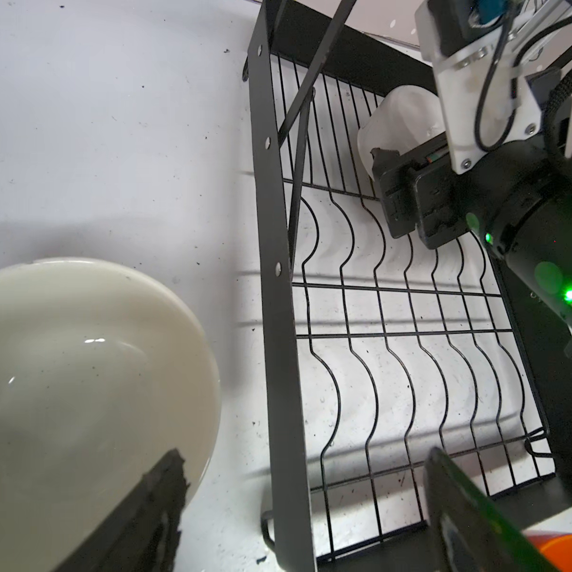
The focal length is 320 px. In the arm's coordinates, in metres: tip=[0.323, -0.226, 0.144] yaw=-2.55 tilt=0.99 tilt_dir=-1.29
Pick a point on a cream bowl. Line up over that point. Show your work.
Cream bowl: at (20, 395)
Spot straight below the gripper: (209, 455)
Offset right in the picture ≈ -0.098 m
Offset up in the picture ≈ 0.026 m
Picture right, in the arm's axes = (cos(yaw), sin(yaw)) = (cos(-2.55), sin(-2.55)) = (-0.830, -0.558)
Picture up, in the arm's axes = (-sin(yaw), cos(yaw)) = (0.558, -0.830)
Move = offset right * picture right + offset up * picture up = -0.098 * (-0.830, -0.558) + 0.026 * (0.558, -0.830) = (0.096, 0.033) m
Target = tip + move = (0.323, -0.226) + (0.096, 0.033) = (0.419, -0.193) m
Distance to move = sqrt(0.096^2 + 0.033^2) = 0.102 m
Already lined up (within 0.02 m)? 0.102 >= 0.02, so no
